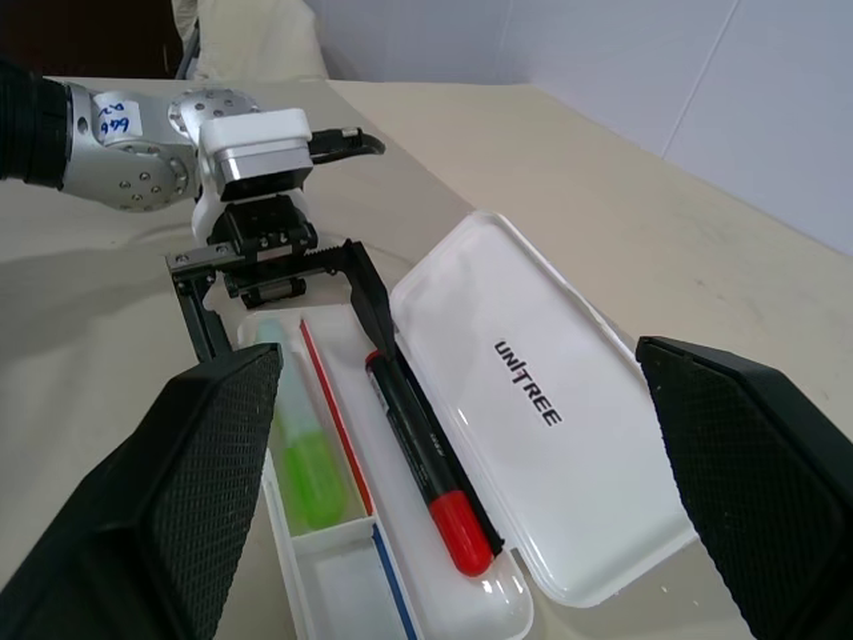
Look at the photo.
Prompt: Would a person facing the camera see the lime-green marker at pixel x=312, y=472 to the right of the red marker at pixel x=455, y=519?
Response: Yes

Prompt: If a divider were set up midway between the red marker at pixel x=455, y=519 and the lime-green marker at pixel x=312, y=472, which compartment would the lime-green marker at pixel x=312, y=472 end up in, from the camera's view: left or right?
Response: Left

